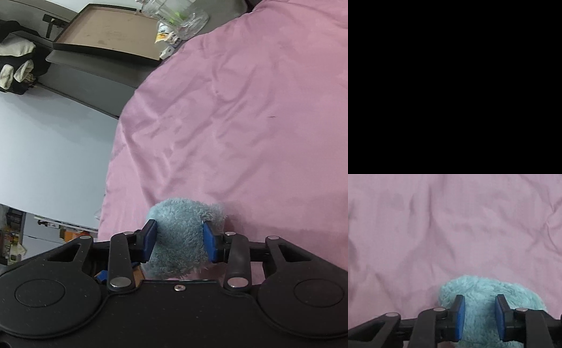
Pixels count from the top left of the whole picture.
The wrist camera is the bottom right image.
1. Distance, the light-blue plush toy located at (480,287) to the pink bedsheet located at (453,184)?
approximately 172 mm
2. Range to the light-blue plush toy located at (480,287)?
approximately 166 mm
3. Depth estimate for pixel (557,190), please.
approximately 357 mm
